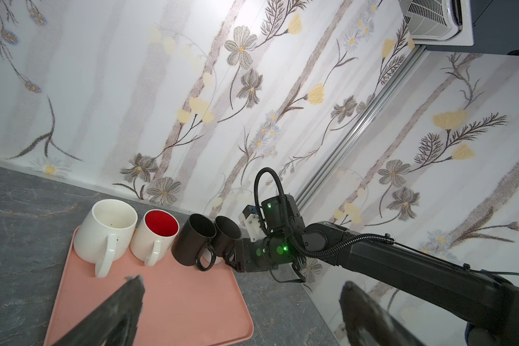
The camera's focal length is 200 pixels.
- Poking the white mug at pixel (105, 232) so it moves away from the image's vertical centre line: right or left side?
(A) left (B) right
- B
- Is the white mug at pixel (105, 232) lost if only the right half of the frame is kept?
(A) no (B) yes
- B
